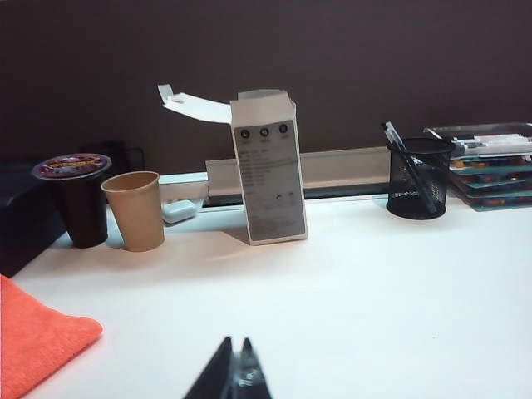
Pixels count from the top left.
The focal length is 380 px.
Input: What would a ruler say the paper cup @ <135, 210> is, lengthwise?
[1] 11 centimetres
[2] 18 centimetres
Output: [1] 11 centimetres
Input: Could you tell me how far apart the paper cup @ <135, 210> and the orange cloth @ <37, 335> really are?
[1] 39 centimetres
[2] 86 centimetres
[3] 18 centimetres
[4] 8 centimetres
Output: [3] 18 centimetres
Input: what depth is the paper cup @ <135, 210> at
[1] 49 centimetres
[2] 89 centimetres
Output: [1] 49 centimetres
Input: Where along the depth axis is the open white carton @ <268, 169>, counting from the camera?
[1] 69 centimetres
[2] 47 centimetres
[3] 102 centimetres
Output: [2] 47 centimetres
